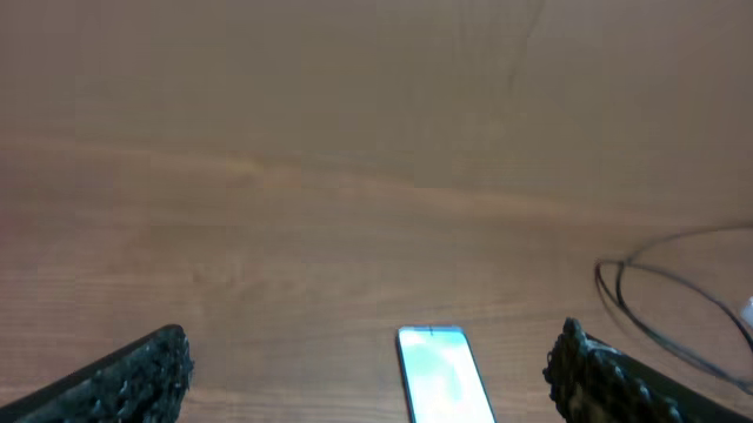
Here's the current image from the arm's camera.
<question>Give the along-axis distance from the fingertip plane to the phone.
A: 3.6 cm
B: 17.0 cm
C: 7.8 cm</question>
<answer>B: 17.0 cm</answer>
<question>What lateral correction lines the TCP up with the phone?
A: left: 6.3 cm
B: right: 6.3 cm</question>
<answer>B: right: 6.3 cm</answer>
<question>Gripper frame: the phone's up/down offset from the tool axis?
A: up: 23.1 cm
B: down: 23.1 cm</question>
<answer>B: down: 23.1 cm</answer>
